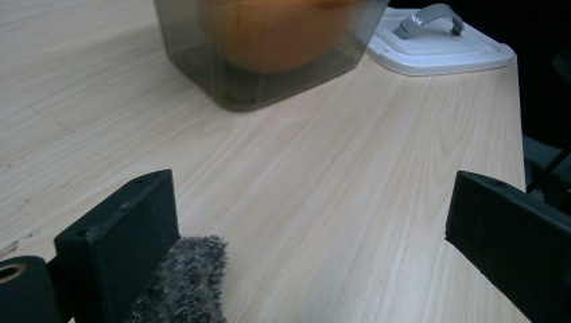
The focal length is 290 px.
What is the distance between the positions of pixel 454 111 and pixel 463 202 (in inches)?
11.15

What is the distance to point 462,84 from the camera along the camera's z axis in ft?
1.181

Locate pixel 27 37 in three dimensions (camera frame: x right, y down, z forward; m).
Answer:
(-0.254, -0.123, 0.286)

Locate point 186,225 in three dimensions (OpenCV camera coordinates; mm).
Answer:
(-59, 38, 175)

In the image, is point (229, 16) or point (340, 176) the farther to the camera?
point (340, 176)

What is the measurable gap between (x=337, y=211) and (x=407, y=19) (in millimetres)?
324

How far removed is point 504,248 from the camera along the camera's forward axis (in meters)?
0.063

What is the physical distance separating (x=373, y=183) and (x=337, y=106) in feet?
0.313

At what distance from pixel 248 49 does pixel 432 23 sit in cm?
37.6

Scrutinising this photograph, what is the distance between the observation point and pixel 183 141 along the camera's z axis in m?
0.222

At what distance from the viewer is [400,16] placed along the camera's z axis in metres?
0.467

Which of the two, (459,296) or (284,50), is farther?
(284,50)

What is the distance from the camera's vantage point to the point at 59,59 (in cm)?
26.9

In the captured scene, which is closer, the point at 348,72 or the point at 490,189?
the point at 490,189

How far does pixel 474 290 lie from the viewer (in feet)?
0.573

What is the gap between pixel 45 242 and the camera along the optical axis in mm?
155

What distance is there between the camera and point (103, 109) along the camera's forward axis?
233mm

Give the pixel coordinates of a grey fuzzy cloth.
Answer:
(185, 283)
